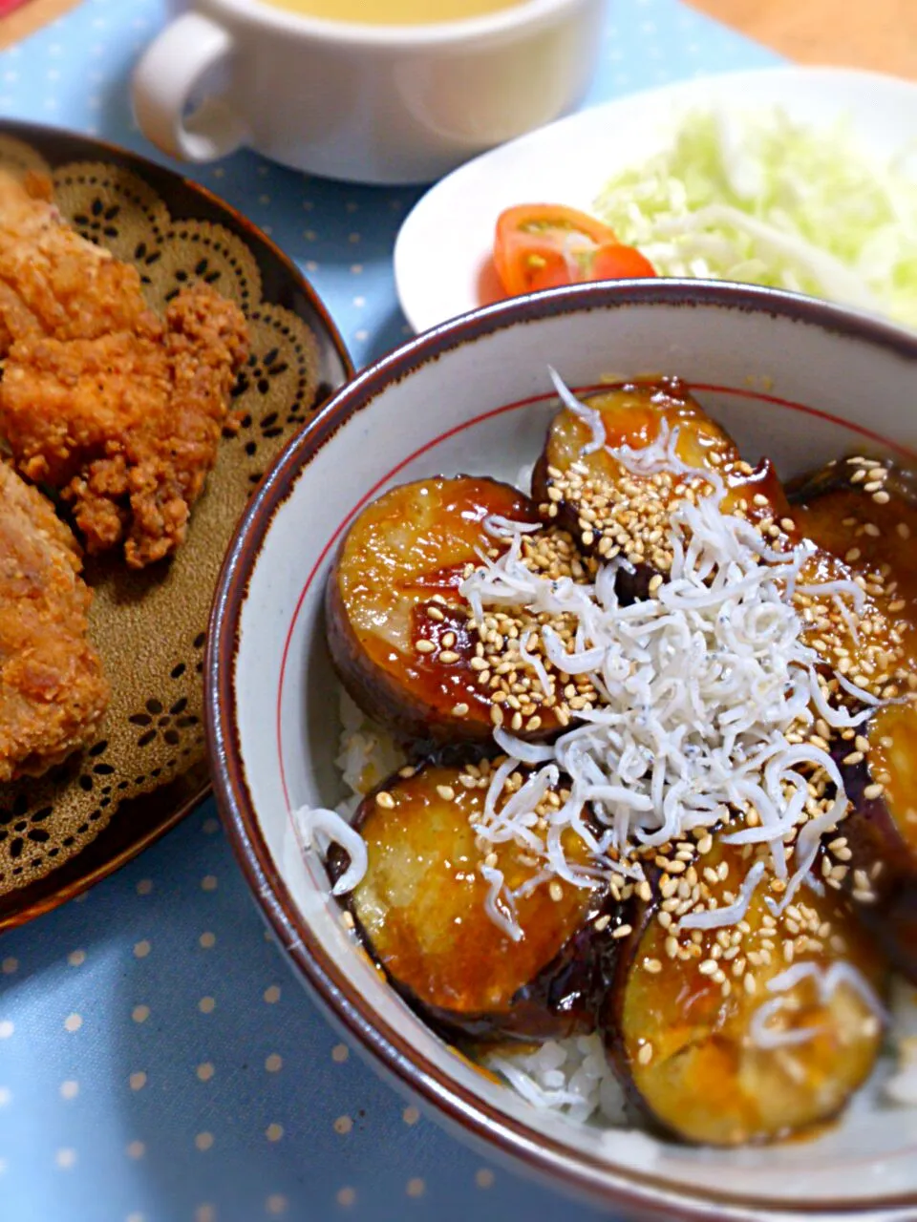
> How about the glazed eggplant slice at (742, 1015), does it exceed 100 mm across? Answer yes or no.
no
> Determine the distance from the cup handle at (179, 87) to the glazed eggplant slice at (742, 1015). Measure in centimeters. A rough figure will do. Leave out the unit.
26
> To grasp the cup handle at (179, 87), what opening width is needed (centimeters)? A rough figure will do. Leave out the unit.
2
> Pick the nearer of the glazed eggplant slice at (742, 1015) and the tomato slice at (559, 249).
glazed eggplant slice
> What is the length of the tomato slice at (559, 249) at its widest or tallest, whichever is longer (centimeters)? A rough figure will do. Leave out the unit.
4
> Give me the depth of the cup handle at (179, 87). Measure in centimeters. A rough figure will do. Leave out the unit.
36
